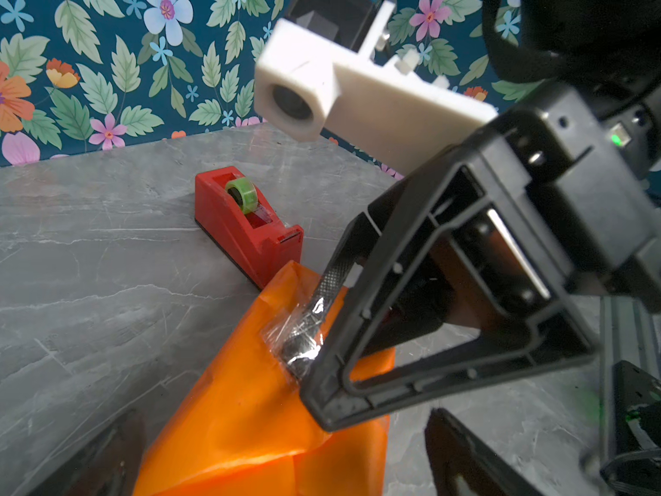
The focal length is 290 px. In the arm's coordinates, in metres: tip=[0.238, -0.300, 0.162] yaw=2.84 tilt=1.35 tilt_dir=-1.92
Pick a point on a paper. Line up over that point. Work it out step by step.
Paper: at (249, 424)
Going straight down, the gripper lands at: (291, 421)
Error right in the picture: about -0.013 m
Error up in the picture: about 0.007 m
Picture right, in the arm's axes = (cos(yaw), sin(yaw)) = (cos(2.84), sin(2.84)) = (-0.955, 0.297)
Picture up, in the arm's axes = (-sin(yaw), cos(yaw)) = (-0.297, -0.955)
Move = error right * picture right + error up * picture up = -0.013 * (-0.955, 0.297) + 0.007 * (-0.297, -0.955) = (0.010, -0.011) m
Target = tip + move = (0.238, -0.300) + (0.010, -0.011) = (0.248, -0.311) m
Distance to move = sqrt(0.010^2 + (-0.011)^2) = 0.015 m
Lined up already (within 0.02 m)? 0.015 < 0.02, so yes
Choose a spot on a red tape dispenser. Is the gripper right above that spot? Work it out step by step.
Red tape dispenser: at (244, 223)
Going straight down, the gripper lands at: (291, 421)
Error right in the picture: about -0.036 m
Error up in the picture: about 0.231 m
Picture right, in the arm's axes = (cos(yaw), sin(yaw)) = (cos(2.84), sin(2.84)) = (-0.955, 0.297)
Picture up, in the arm's axes = (-sin(yaw), cos(yaw)) = (-0.297, -0.955)
Move = error right * picture right + error up * picture up = -0.036 * (-0.955, 0.297) + 0.231 * (-0.297, -0.955) = (-0.034, -0.231) m
Target = tip + move = (0.238, -0.300) + (-0.034, -0.231) = (0.204, -0.531) m
Distance to move = sqrt((-0.034)^2 + (-0.231)^2) = 0.233 m
Lined up (within 0.02 m)? 0.233 >= 0.02, so no
